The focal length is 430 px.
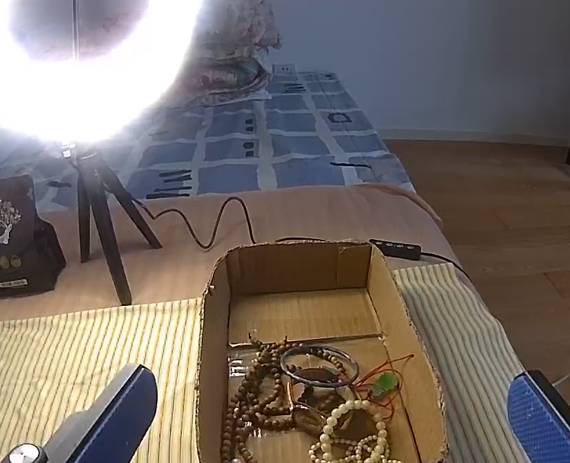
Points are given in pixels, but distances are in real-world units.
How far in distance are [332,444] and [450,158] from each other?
1.555m

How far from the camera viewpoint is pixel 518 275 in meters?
0.994

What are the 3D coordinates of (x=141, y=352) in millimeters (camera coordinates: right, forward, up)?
(-150, 408, -122)

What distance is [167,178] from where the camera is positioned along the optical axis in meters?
0.786

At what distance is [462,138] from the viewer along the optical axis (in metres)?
1.809

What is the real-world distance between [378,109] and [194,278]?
1441 mm

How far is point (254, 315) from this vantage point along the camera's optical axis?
0.441 meters

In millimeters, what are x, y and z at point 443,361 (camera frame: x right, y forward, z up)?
(153, 380, -127)

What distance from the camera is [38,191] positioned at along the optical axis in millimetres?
768

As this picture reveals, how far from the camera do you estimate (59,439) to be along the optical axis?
7.5 centimetres

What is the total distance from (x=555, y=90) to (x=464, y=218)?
1.052 m

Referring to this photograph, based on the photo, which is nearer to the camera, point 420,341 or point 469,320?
point 420,341

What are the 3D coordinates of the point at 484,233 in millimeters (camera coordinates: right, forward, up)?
(594, 1168, -5)

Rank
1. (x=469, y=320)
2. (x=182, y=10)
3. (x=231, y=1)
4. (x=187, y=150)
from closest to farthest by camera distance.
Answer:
1. (x=182, y=10)
2. (x=469, y=320)
3. (x=187, y=150)
4. (x=231, y=1)

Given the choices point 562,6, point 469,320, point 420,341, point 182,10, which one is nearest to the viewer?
point 420,341

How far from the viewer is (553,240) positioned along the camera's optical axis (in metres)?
1.121

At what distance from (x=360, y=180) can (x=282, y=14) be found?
3.556 ft

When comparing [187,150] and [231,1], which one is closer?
[187,150]

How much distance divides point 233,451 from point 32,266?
1.161 feet

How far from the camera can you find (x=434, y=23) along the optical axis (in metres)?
1.527

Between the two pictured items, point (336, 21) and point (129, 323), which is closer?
point (129, 323)

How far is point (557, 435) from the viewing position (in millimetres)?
71

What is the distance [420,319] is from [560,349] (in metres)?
0.595
